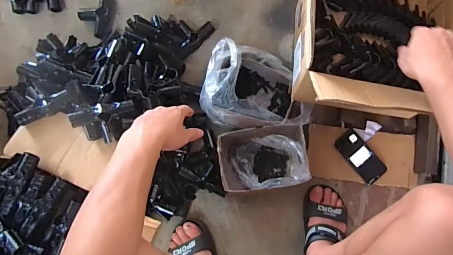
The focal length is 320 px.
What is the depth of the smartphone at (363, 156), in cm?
82.9
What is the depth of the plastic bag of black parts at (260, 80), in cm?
80.3
